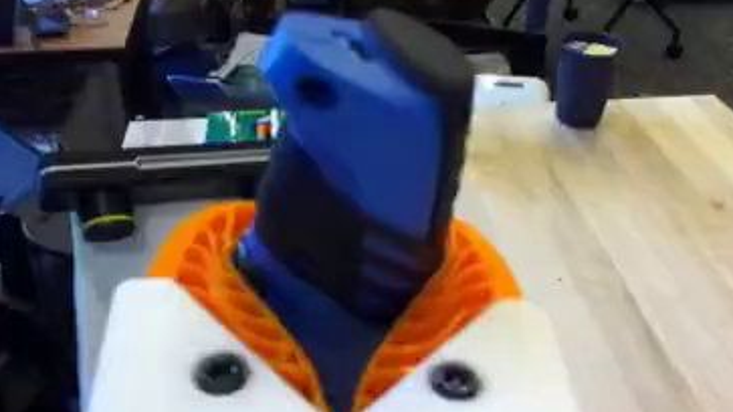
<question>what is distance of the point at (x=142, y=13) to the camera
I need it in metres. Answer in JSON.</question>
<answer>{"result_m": 1.60}</answer>
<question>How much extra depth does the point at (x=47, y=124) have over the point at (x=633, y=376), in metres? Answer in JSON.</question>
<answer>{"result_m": 0.79}</answer>
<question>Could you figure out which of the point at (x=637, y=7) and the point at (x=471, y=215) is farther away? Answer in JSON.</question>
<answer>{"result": "point at (x=637, y=7)"}</answer>
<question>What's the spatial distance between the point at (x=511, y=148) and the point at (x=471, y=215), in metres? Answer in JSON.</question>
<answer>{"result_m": 0.15}</answer>
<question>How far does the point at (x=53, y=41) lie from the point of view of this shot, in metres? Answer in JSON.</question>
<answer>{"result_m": 1.38}</answer>
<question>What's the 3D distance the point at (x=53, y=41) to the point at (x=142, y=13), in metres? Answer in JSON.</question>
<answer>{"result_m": 0.27}</answer>
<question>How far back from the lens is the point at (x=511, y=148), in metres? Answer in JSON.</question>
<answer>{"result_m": 0.88}</answer>
